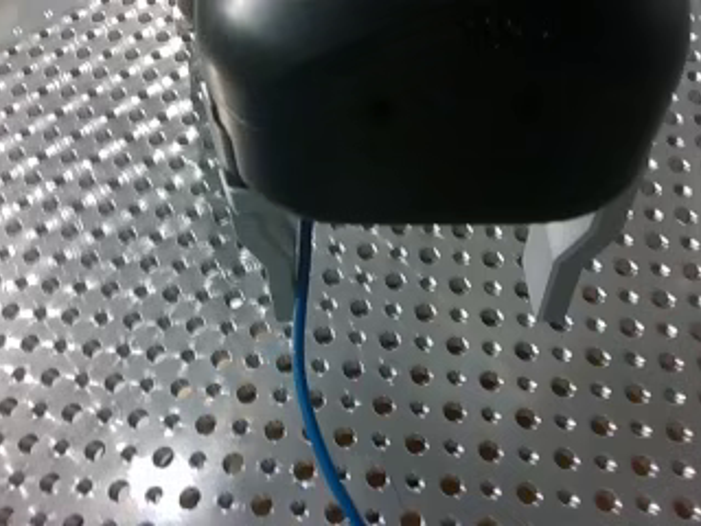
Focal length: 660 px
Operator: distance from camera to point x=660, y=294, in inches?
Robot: 11.1 in.
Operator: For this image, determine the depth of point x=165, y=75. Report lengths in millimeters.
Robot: 366 mm.
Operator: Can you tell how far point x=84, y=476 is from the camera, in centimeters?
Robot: 26.3 cm.
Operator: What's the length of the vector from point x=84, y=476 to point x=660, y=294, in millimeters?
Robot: 248 mm.
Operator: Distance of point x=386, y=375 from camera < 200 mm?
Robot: No.
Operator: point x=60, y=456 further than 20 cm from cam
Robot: Yes.
